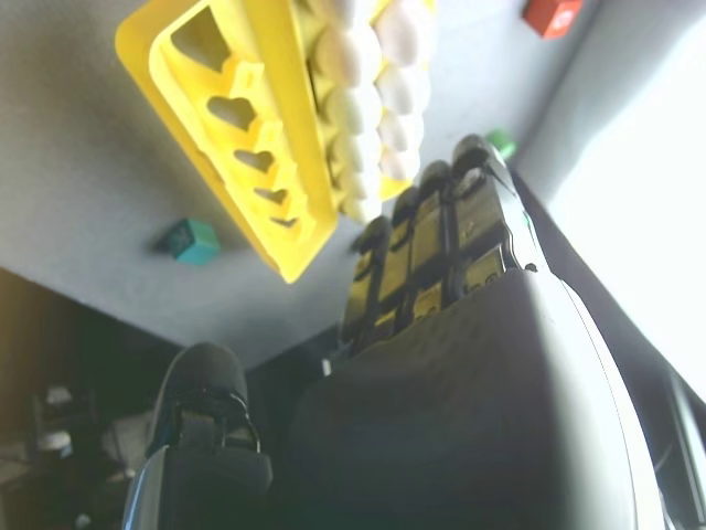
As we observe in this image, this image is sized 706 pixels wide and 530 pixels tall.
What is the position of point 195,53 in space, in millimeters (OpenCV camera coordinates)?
(-97, -122, 192)

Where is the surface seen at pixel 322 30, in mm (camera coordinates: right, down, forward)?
(-30, -137, 197)

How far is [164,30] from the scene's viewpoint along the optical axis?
147mm

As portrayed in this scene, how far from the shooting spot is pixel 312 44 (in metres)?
0.20

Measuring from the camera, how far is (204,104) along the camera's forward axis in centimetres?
20.8

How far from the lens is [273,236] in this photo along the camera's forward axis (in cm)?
31.1

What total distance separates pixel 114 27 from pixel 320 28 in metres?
0.10

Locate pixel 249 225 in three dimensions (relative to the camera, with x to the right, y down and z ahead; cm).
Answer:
(-9.6, -4.2, 27.4)

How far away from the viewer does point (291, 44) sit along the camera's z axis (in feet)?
0.63

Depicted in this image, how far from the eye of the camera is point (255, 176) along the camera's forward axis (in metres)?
0.26

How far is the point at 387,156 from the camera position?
30.6cm

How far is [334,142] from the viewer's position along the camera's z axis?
0.27 metres

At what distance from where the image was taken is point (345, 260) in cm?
53.9

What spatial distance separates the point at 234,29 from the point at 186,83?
0.04 meters

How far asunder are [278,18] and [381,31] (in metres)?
0.06
